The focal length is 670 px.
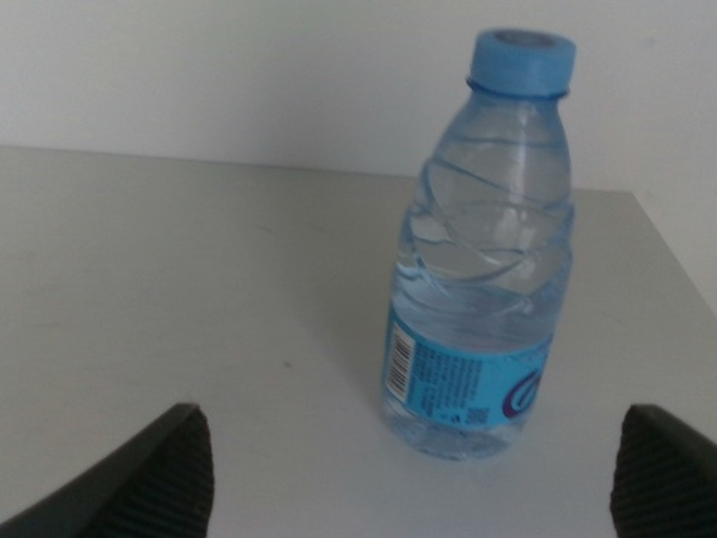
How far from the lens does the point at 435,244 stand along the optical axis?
224 mm

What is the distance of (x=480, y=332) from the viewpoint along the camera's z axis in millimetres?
227

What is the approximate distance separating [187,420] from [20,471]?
0.191 meters

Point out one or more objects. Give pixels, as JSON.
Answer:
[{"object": "small water bottle", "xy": [483, 245]}]

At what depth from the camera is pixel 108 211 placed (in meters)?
0.429

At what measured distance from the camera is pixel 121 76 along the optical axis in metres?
0.472

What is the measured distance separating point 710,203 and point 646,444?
1.498 ft

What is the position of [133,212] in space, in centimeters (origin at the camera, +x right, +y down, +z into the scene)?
(-14.1, -3.5, 43.0)

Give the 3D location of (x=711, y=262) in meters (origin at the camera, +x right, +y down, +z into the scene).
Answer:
(0.278, -0.005, 0.526)

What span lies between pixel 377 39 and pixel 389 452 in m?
0.282

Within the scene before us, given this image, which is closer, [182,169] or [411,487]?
[411,487]

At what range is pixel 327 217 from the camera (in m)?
0.444

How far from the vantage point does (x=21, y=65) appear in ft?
1.544

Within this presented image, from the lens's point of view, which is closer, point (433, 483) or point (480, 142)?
point (480, 142)

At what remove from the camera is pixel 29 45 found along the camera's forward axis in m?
0.463

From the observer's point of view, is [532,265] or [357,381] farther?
[357,381]

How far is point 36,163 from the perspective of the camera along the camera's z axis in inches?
18.74

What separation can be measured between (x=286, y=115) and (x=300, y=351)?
0.215 m
